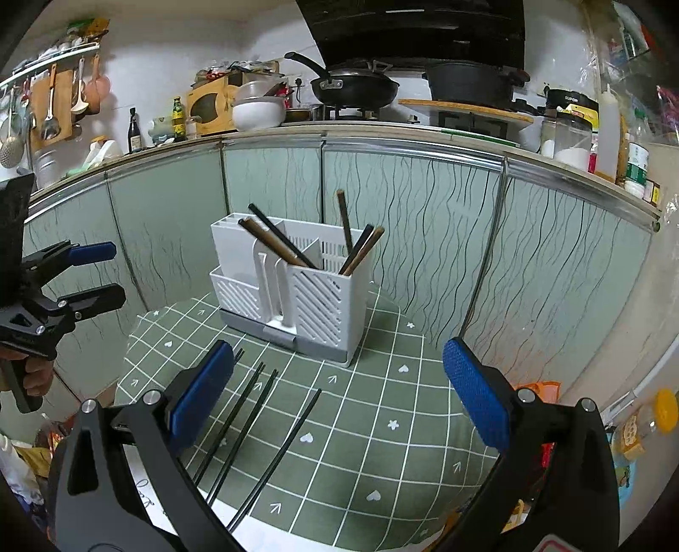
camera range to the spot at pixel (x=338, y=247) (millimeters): 366
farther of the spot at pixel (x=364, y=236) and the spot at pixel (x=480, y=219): spot at pixel (x=480, y=219)
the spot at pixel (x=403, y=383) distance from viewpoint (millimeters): 345
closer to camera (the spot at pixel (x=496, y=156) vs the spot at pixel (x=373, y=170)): spot at pixel (x=496, y=156)
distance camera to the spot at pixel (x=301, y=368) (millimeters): 366
